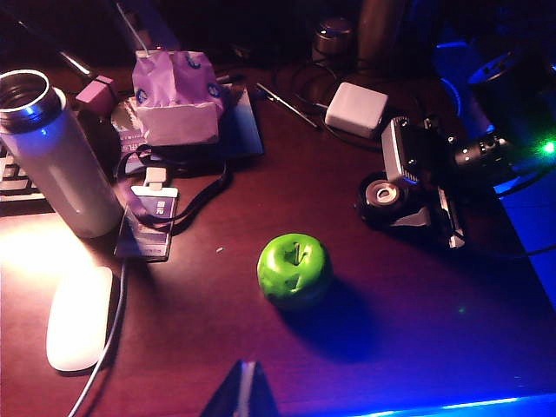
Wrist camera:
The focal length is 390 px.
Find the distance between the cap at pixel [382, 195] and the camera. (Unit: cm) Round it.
I'd say 49cm.

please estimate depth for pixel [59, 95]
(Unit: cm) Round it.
Depth: 36cm.

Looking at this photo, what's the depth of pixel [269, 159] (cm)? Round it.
Roughly 57cm.

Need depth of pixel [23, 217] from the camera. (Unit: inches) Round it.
Depth: 20in.

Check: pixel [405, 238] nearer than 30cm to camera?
no

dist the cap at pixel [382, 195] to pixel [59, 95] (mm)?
Approximately 360mm.

